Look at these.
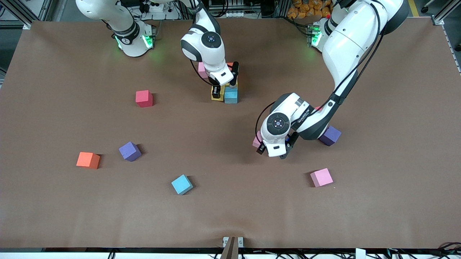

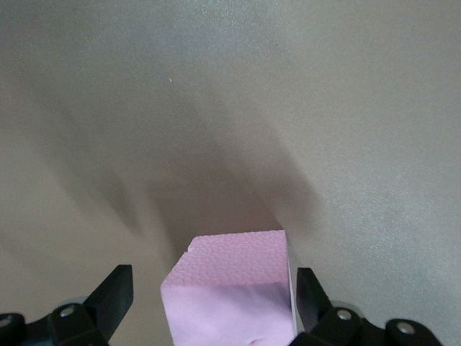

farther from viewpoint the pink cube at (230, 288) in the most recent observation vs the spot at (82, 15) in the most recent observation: the spot at (82, 15) in the most recent observation
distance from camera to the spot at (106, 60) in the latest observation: 17.2cm
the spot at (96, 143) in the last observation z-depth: 18.4cm
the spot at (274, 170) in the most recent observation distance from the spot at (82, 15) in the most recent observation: 15.0cm
